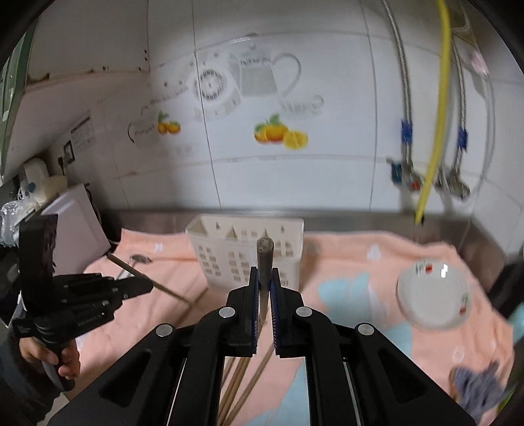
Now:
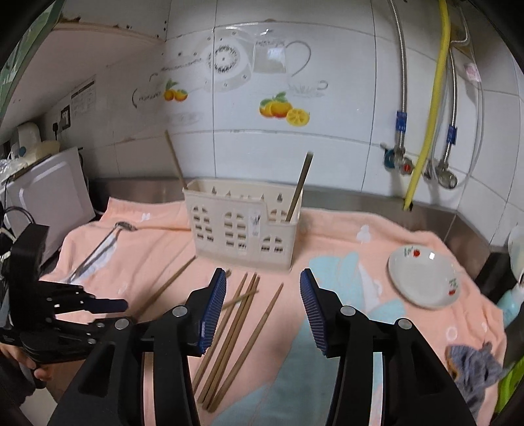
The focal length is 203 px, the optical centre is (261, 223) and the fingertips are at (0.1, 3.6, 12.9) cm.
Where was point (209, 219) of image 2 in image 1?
[214, 257]
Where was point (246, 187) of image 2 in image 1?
[248, 222]
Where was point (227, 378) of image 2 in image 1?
[235, 407]
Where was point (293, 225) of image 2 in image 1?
[295, 260]
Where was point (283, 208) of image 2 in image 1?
[286, 239]
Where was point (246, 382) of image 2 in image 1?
[252, 409]
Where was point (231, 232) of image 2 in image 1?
[236, 269]
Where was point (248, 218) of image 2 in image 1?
[250, 257]
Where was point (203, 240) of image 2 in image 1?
[212, 275]
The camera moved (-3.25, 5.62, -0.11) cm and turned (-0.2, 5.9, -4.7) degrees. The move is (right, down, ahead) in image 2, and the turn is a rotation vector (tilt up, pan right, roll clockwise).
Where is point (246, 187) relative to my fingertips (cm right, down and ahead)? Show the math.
In image 1: (248, 222)
Lens distortion: small
Corrected for the turn = (248, 222) rotated by (0.2, -5.9, 4.7) degrees = (227, 219)
Disparity in y = 219 − 187 = 32 px
Pixels from centre = 219 − 223 = -4 px
Depth = (focal length × move down − pixels from centre × move ahead) ÷ disparity = (203 × 5.62 − (-4) × (-0.11)) ÷ 32 = (1140.86 − 0.44) ÷ 32 = 1140.42 ÷ 32 = 35.6 cm
Right of the camera = (x − centre x) × depth ÷ focal length = (246 − 261) × 35.6 ÷ 203 = -2.6 cm
Down from the camera = (y − centre y) × depth ÷ focal length = (187 − 223) × 35.6 ÷ 203 = -6.3 cm
Offset = (right, down, depth) − fingertips = (-2.6, -6.3, 35.6) − (0.1, 3.6, 12.9) = (-2.7, -9.9, 22.7) cm
Would the fingertips close on that exact spot? no
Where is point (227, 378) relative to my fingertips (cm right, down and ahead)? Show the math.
In image 1: (235, 407)
Lens distortion: too large to triangulate
Depth ≈ 19.1 cm
Right of the camera ≈ -4.2 cm
Down from the camera ≈ 19.1 cm
Offset = (right, down, depth) − fingertips = (-4.2, 19.1, 19.1) − (0.1, 3.6, 12.9) = (-4.3, 15.5, 6.2) cm
Would the fingertips close on that exact spot? no
